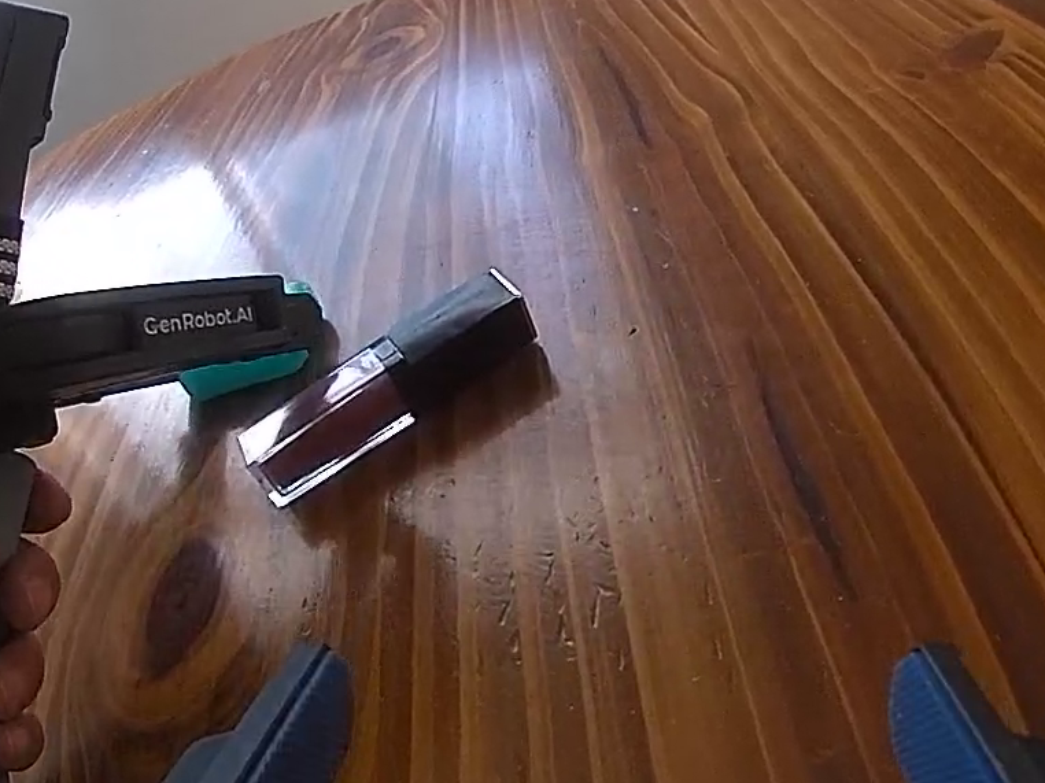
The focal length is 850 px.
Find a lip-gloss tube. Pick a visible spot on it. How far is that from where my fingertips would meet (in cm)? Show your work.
Where the fingertips would meet: pixel (627, 663), depth: about 12.9 cm
Lip-gloss tube: pixel (479, 327), depth: about 23.4 cm
Ahead = object depth - fingertip depth = 23.4 - 12.9 = 10.5 cm
Right of the fingertips: about -4.1 cm
Down from the fingertips: about -6.6 cm
Distance = sqrt(ahead^2 + right^2 + down^2) = sqrt(10.5^2 + (-4.1)^2 + (-6.6)^2) = 13.1 cm
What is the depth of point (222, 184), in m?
0.430
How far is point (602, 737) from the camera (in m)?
0.159
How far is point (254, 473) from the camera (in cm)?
22.0
